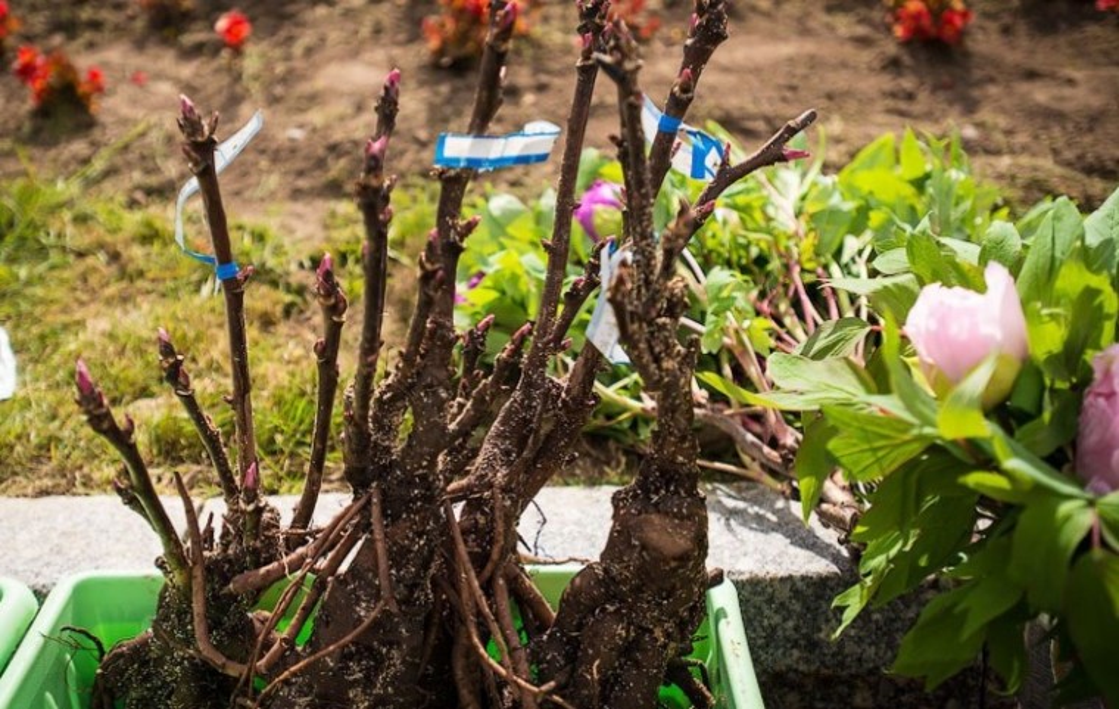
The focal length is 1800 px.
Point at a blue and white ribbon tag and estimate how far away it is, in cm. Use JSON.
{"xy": [193, 189], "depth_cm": 112.1}
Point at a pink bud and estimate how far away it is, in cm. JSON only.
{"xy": [971, 332], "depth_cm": 93.6}
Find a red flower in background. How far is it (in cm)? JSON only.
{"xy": [56, 78], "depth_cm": 237.8}
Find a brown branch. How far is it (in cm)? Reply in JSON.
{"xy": [231, 291], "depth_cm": 108.2}
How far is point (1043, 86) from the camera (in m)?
2.458
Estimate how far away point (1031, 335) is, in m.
0.962
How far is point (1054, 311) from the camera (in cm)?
96.1
